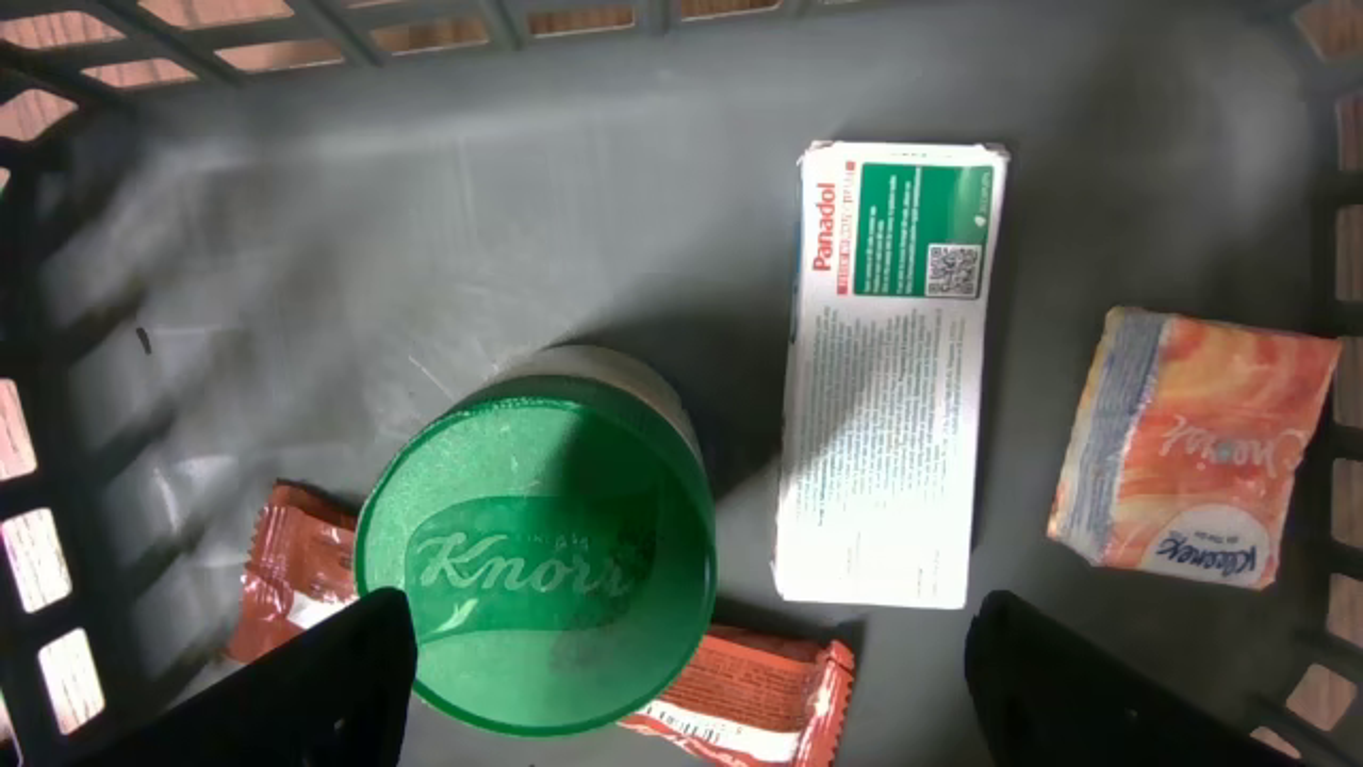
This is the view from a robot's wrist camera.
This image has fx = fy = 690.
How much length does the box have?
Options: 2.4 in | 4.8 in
4.8 in
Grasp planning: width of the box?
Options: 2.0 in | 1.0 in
2.0 in
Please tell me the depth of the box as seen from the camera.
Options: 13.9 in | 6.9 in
6.9 in
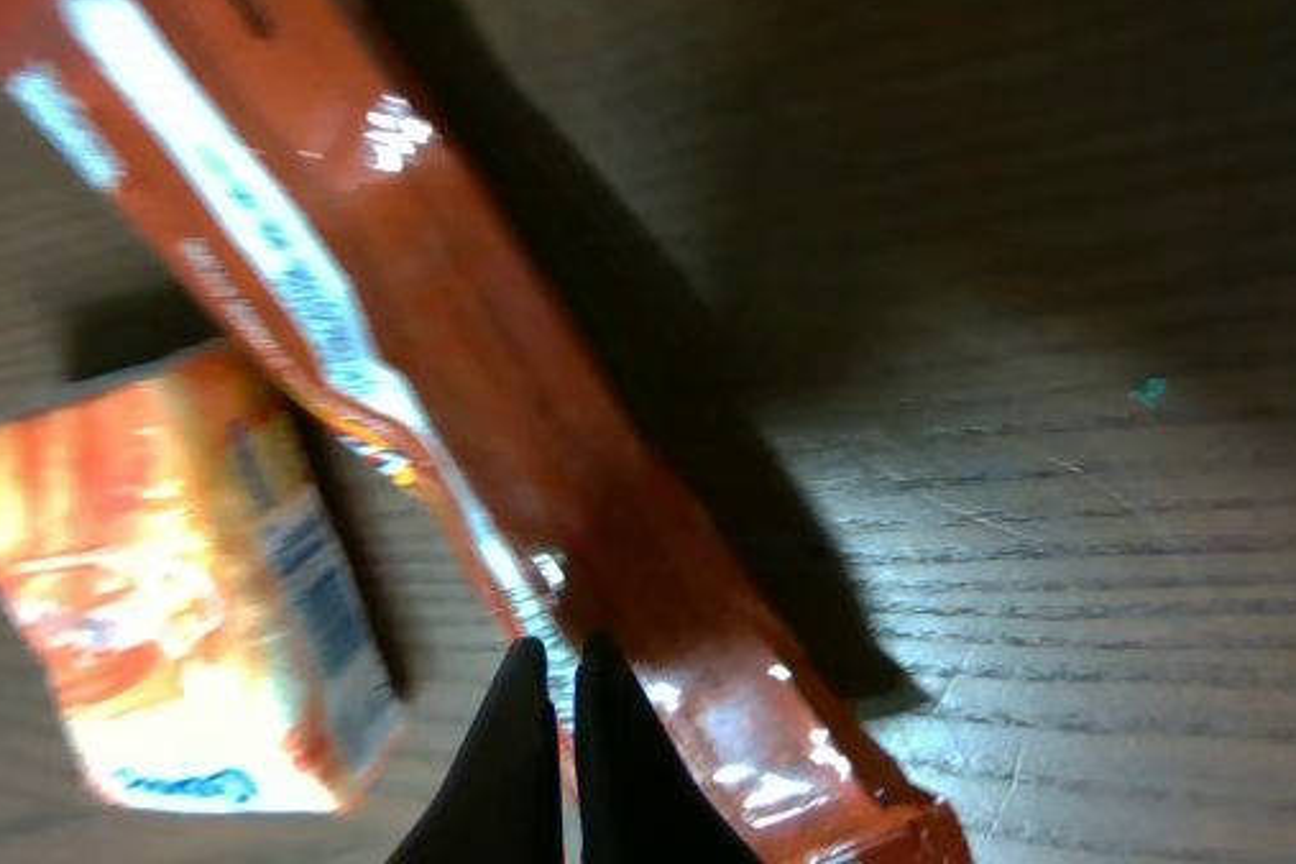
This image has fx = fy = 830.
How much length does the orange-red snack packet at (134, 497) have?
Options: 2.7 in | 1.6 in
2.7 in
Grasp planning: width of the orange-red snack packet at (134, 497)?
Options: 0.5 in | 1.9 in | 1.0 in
1.9 in
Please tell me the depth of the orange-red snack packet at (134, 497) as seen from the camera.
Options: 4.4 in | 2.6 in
4.4 in
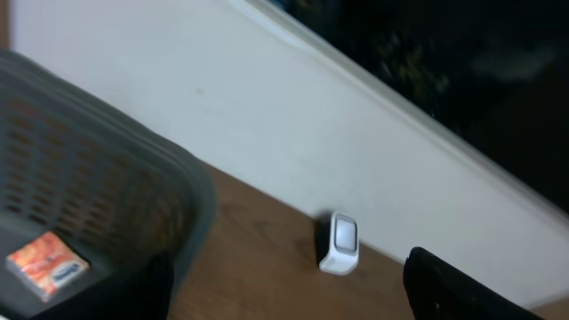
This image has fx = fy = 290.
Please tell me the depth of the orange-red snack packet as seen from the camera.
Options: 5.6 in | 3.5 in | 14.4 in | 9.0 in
14.4 in
